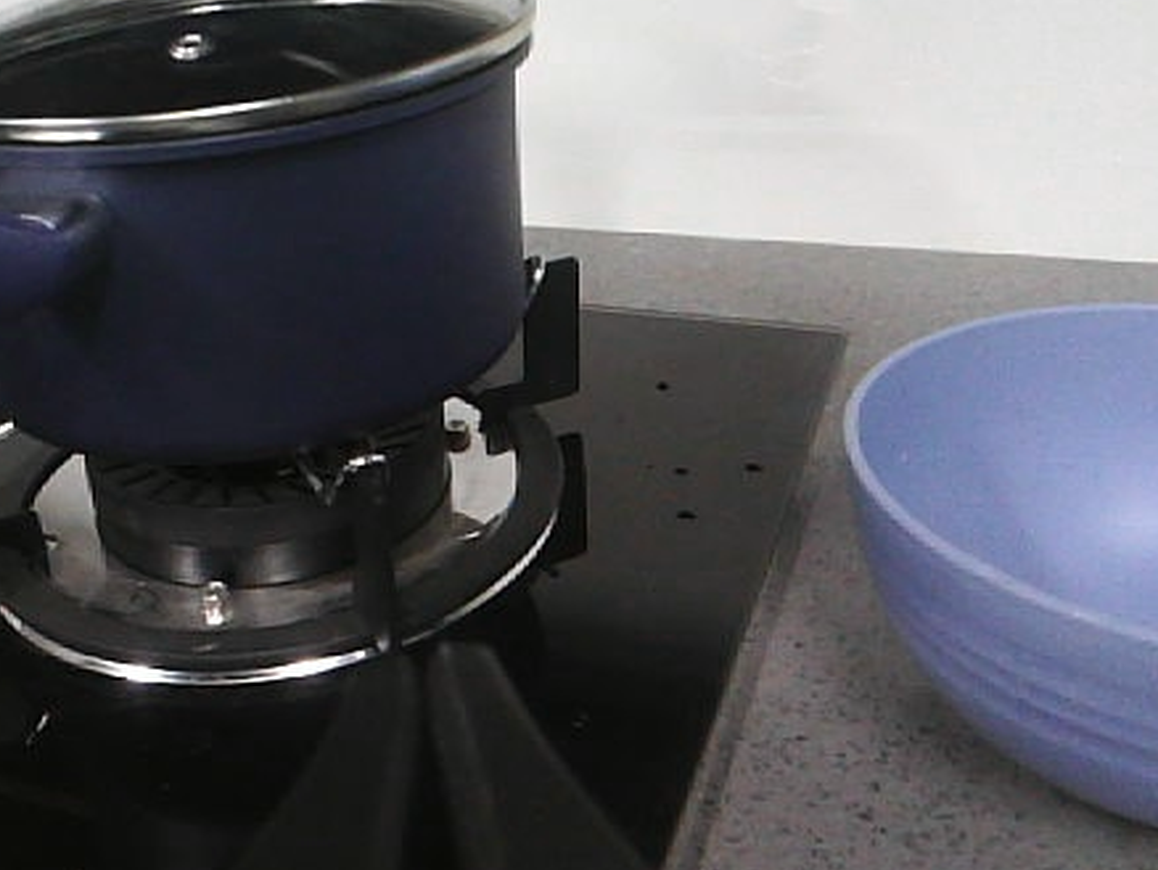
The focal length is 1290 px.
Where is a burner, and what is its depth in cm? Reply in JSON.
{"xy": [255, 522], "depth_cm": 34.6}
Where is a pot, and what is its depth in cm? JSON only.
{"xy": [215, 226], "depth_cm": 28.4}
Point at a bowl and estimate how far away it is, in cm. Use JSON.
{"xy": [1061, 464], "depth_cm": 33.3}
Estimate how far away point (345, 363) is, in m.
0.31
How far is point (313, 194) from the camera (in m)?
0.29
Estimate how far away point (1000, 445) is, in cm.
33.0
